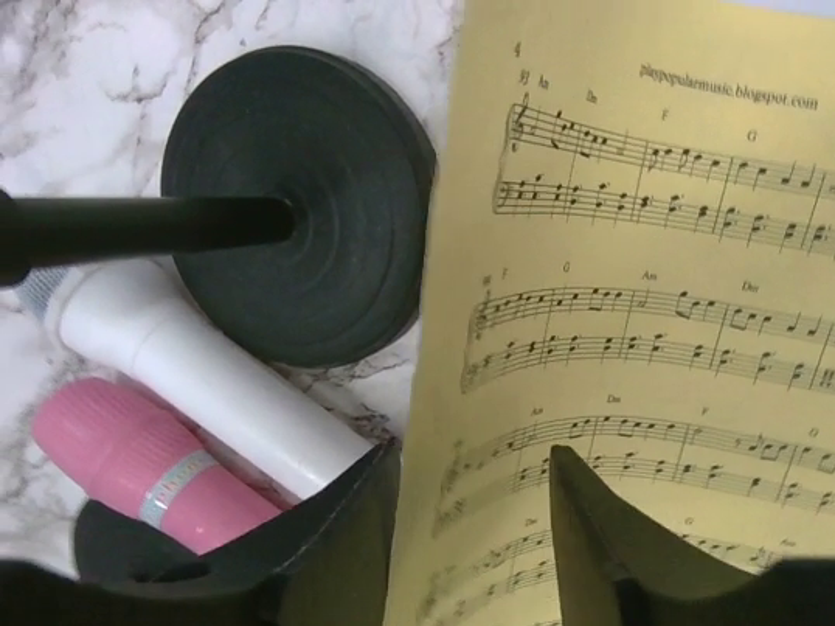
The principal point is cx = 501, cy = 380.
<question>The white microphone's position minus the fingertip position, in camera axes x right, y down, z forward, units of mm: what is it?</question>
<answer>-136, -44, 77</answer>
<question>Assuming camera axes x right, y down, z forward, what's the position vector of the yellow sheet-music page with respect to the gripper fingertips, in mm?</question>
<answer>71, -59, 37</answer>
